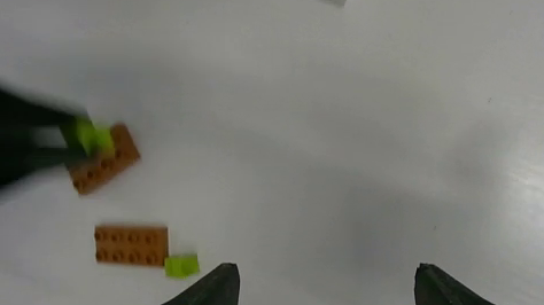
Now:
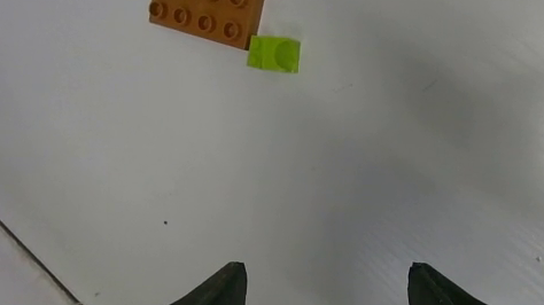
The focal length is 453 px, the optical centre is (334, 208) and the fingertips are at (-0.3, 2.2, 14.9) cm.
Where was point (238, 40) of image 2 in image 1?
[156, 263]
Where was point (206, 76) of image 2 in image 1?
[141, 288]
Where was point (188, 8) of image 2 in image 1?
[120, 251]
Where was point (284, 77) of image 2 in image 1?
[191, 277]
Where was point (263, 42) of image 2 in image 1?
[172, 261]
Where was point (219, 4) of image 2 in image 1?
[139, 244]
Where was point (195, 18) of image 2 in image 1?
[126, 256]
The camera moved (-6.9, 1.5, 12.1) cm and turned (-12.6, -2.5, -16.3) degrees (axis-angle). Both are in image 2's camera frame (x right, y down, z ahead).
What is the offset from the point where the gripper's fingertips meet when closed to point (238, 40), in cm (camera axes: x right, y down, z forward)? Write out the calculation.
In image 1: (156, 263)
Lens distortion: small
With the camera's turn undone = (156, 263) rotated by (12.6, 2.5, 16.3) degrees = (183, 115)
Parallax in y = 115 − 40 = 75 px
Pixels from centre = 115 − 208 = -93 px
Depth = (focal length × move down − pixels from centre × move ahead) / parallax = (453 × 1.5 − (-93) × 12.1) / 75 = (679.5 − (-1125.3)) / 75 = 1804.8 / 75 = 24.1 cm
Right of the camera = (x − centre x) × depth / focal length = (238 − 334) × 24.1 / 453 = -5.1 cm
Down from the camera = (y − centre y) × depth / focal length = (40 − 208) × 24.1 / 453 = -8.9 cm
From the fingertips = (right, down, depth) − fingertips = (-5.1, -8.9, 24.1) − (-0.3, 2.2, 14.9) = (-4.8, -11.1, 9.2) cm
Would the fingertips close on that exact spot? no
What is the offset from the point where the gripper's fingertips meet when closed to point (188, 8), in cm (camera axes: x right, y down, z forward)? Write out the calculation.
In image 1: (120, 251)
Lens distortion: small
With the camera's turn undone = (120, 251) rotated by (12.6, 2.5, 16.3) degrees = (151, 93)
Parallax in y = 93 − 8 = 85 px
Pixels from centre = 93 − 208 = -115 px
Depth = (focal length × move down − pixels from centre × move ahead) / parallax = (453 × 1.5 − (-115) × 12.1) / 85 = (679.5 − (-1391.5)) / 85 = 2071 / 85 = 24.4 cm
Right of the camera = (x − centre x) × depth / focal length = (188 − 334) × 24.4 / 453 = -7.9 cm
Down from the camera = (y − centre y) × depth / focal length = (8 − 208) × 24.4 / 453 = -10.8 cm
From the fingertips = (right, down, depth) − fingertips = (-7.9, -10.8, 24.4) − (-0.3, 2.2, 14.9) = (-7.6, -13.0, 9.5) cm
Would the fingertips close on that exact spot? no
